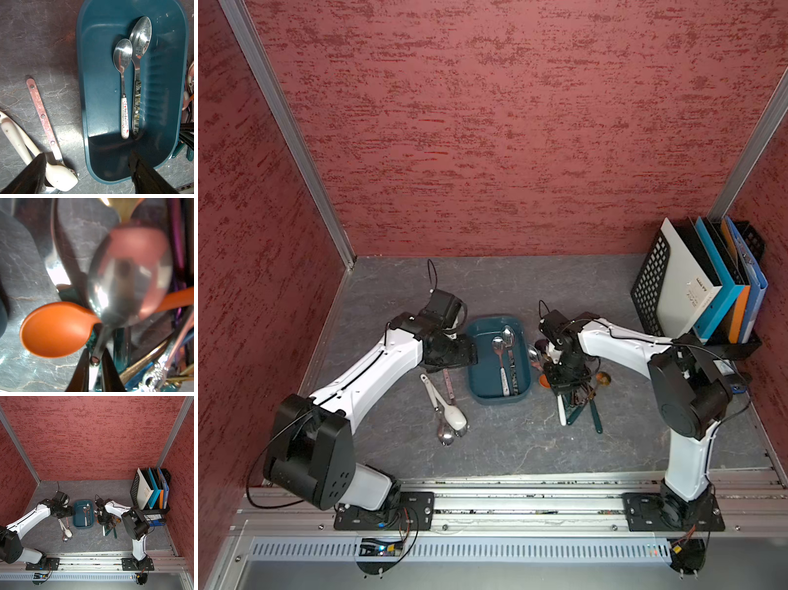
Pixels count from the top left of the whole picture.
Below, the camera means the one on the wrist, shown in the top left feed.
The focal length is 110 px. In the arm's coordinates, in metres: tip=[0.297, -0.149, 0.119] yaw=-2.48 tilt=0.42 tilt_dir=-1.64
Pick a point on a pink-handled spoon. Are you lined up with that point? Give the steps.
Pink-handled spoon: at (41, 109)
Going straight down, the gripper lands at: (71, 116)
Error right in the image ≈ -0.047 m
Error up in the image ≈ 0.020 m
Image right, in the arm's axes = (cos(yaw), sin(yaw)) = (cos(-2.48), sin(-2.48)) = (-0.789, -0.614)
Image up, in the arm's axes = (-sin(yaw), cos(yaw)) = (0.614, -0.789)
Move = error right × image right + error up × image up = -0.047 × (-0.789, -0.614) + 0.020 × (0.614, -0.789) = (0.049, 0.013) m
Goal = tip + move = (0.297, -0.149) + (0.049, 0.013) = (0.346, -0.136) m
Distance to move = √(0.049² + 0.013²) = 0.051 m
Lined up (within 0.02 m)? 0.051 ≥ 0.02, so no
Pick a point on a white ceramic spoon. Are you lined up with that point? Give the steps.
White ceramic spoon: at (14, 134)
Going straight down, the gripper lands at: (71, 116)
Error right in the image ≈ -0.086 m
Error up in the image ≈ -0.013 m
Image right, in the arm's axes = (cos(yaw), sin(yaw)) = (cos(-2.48), sin(-2.48)) = (-0.789, -0.614)
Image up, in the arm's axes = (-sin(yaw), cos(yaw)) = (0.614, -0.789)
Move = error right × image right + error up × image up = -0.086 × (-0.789, -0.614) + (-0.013) × (0.614, -0.789) = (0.060, 0.063) m
Goal = tip + move = (0.297, -0.149) + (0.060, 0.063) = (0.357, -0.086) m
Distance to move = √(0.060² + 0.063²) = 0.087 m
Lined up (within 0.02 m)? 0.087 ≥ 0.02, so no
